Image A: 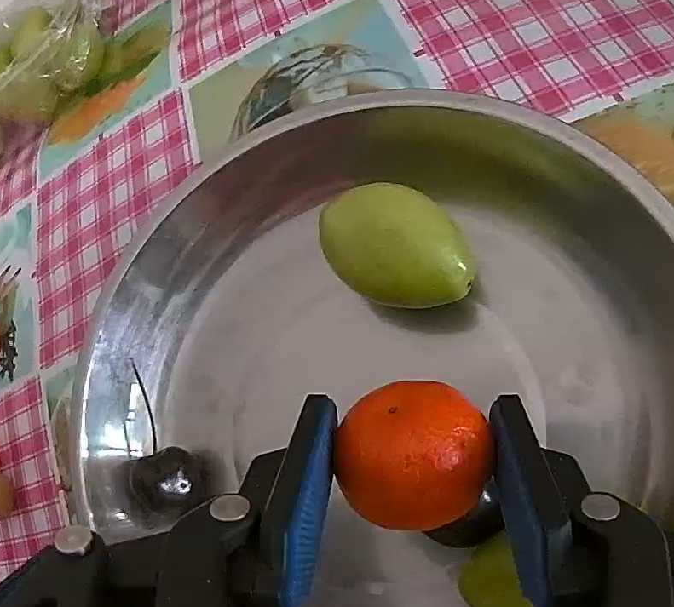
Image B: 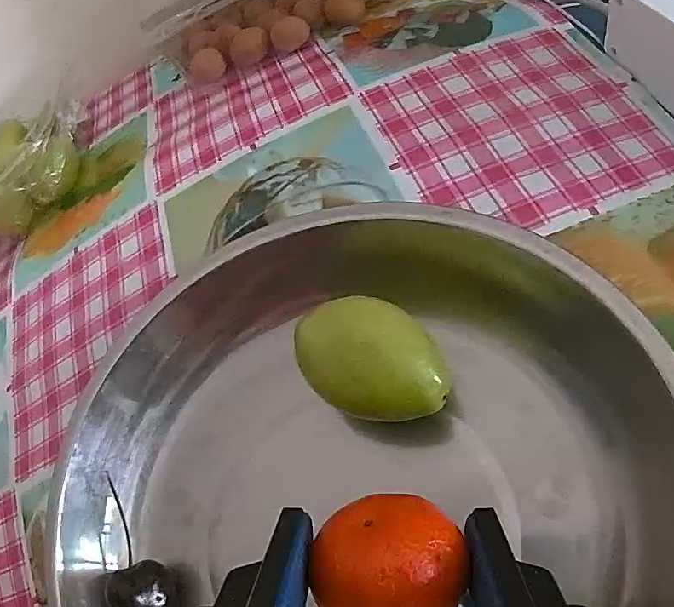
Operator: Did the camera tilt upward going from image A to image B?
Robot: yes
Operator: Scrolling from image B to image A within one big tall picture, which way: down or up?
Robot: down
